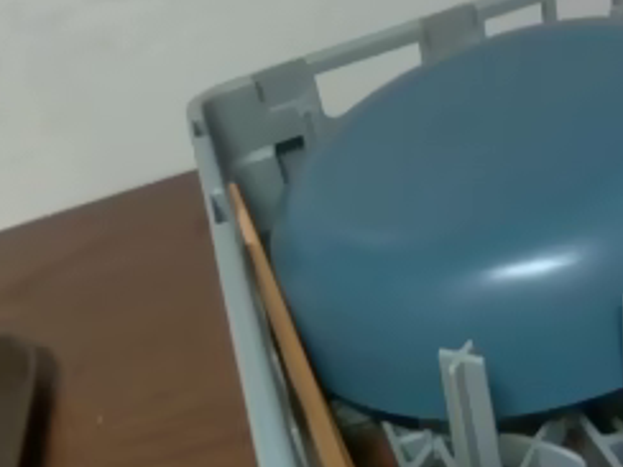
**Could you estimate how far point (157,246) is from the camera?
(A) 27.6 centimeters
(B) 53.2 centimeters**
(B)

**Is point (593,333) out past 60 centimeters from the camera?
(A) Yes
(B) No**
(B)

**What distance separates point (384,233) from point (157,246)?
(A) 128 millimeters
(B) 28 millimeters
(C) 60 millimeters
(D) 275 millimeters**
(D)

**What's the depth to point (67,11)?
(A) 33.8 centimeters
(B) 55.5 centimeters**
(B)

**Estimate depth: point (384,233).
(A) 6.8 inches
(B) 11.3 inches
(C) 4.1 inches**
(B)

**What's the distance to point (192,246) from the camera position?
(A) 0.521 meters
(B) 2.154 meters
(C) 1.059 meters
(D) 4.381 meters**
(A)

